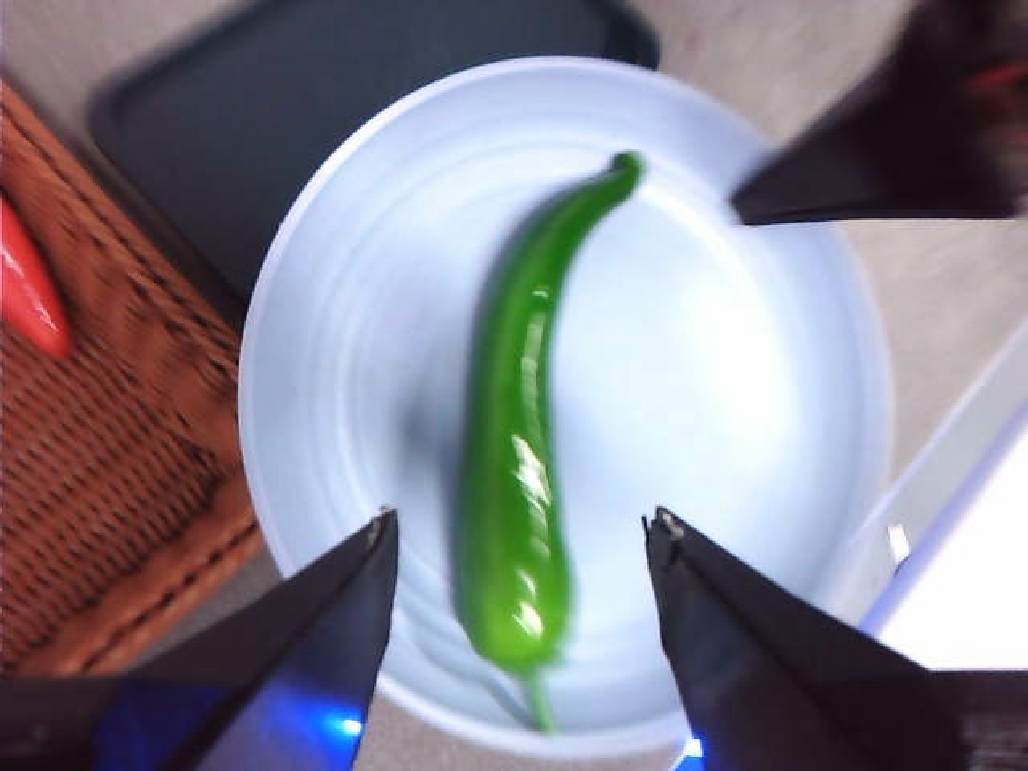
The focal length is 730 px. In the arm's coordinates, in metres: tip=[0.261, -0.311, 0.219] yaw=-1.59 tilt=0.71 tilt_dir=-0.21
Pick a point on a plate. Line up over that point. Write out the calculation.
Plate: at (723, 386)
Where the gripper would land: (457, 596)
Error right in the image ≈ 0.083 m
Error up in the image ≈ 0.064 m
Image right, in the arm's axes = (cos(yaw), sin(yaw)) = (cos(-1.59), sin(-1.59)) = (-0.019, -1.000)
Image up, in the arm's axes = (-sin(yaw), cos(yaw)) = (1.000, -0.019)
Move = error right · image right + error up · image up = 0.083 · (-0.019, -1.000) + 0.064 · (1.000, -0.019) = (0.062, -0.084) m
Target = tip + move = (0.261, -0.311) + (0.062, -0.084) = (0.323, -0.395) m
Length of the move = √(0.062² + (-0.084)²) = 0.104 m
Lined up to begin with (within 0.02 m)? 0.104 ≥ 0.02, so no
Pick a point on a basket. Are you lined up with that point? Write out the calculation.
Basket: at (126, 514)
Where the gripper would land: (457, 596)
Error right in the image ≈ -0.136 m
Error up in the image ≈ 0.031 m
Image right, in the arm's axes = (cos(yaw), sin(yaw)) = (cos(-1.59), sin(-1.59)) = (-0.019, -1.000)
Image up, in the arm's axes = (-sin(yaw), cos(yaw)) = (1.000, -0.019)
Move = error right · image right + error up · image up = -0.136 · (-0.019, -1.000) + 0.031 · (1.000, -0.019) = (0.034, 0.135) m
Target = tip + move = (0.261, -0.311) + (0.034, 0.135) = (0.295, -0.176) m
Length of the move = √(0.034² + 0.135²) = 0.139 m
Lined up (within 0.02 m)? 0.139 ≥ 0.02, so no
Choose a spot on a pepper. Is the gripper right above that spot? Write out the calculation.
Pepper: at (29, 301)
Where the gripper would land: (457, 596)
Error right in the image ≈ -0.177 m
Error up in the image ≈ 0.113 m
Image right, in the arm's axes = (cos(yaw), sin(yaw)) = (cos(-1.59), sin(-1.59)) = (-0.019, -1.000)
Image up, in the arm's axes = (-sin(yaw), cos(yaw)) = (1.000, -0.019)
Move = error right · image right + error up · image up = -0.177 · (-0.019, -1.000) + 0.113 · (1.000, -0.019) = (0.116, 0.175) m
Target = tip + move = (0.261, -0.311) + (0.116, 0.175) = (0.377, -0.136) m
Length of the move = √(0.116² + 0.175²) = 0.210 m
Lined up (within 0.02 m)? 0.210 ≥ 0.02, so no
